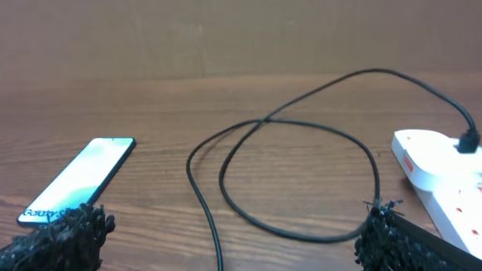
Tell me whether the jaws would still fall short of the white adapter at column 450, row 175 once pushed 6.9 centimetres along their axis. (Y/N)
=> Y
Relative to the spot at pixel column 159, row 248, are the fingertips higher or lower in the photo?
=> In the photo, the fingertips appear higher than the spot at pixel column 159, row 248.
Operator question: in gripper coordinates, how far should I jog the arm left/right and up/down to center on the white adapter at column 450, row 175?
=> Shift 19.4 centimetres to the right and 7.5 centimetres down.
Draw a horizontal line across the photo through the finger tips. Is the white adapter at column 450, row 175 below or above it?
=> In the photo, the white adapter at column 450, row 175 is above the finger tips.
